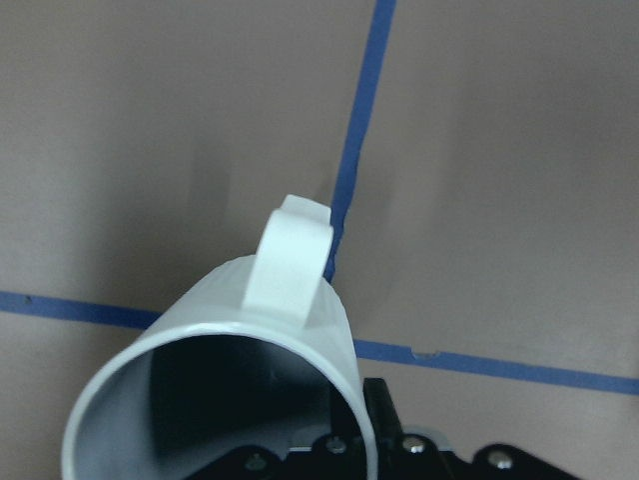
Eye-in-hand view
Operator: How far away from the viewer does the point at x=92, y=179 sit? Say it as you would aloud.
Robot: Twenty-two centimetres.
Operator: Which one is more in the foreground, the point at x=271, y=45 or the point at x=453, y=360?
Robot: The point at x=271, y=45.
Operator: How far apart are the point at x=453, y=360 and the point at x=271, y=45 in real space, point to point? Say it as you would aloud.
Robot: Nineteen centimetres.
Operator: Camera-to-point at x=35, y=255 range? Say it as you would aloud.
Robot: Twenty-two centimetres.
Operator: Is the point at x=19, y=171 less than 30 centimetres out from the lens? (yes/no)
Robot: Yes.
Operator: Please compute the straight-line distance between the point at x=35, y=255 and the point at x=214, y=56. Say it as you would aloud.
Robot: Thirteen centimetres.
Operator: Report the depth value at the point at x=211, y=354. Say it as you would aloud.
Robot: Twenty-two centimetres.
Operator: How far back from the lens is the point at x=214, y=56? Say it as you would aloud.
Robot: Twenty-two centimetres.
